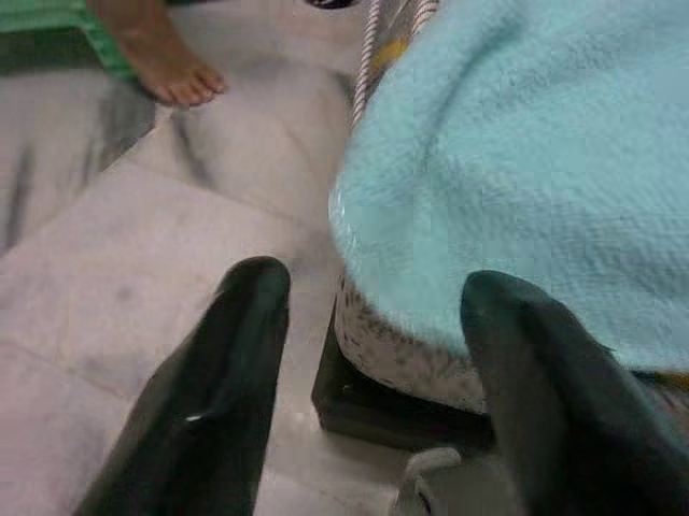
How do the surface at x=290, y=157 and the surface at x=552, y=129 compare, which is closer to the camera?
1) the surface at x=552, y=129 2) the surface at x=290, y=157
1

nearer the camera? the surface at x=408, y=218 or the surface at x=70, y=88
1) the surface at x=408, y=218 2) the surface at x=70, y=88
1

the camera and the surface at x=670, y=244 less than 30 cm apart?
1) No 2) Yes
2

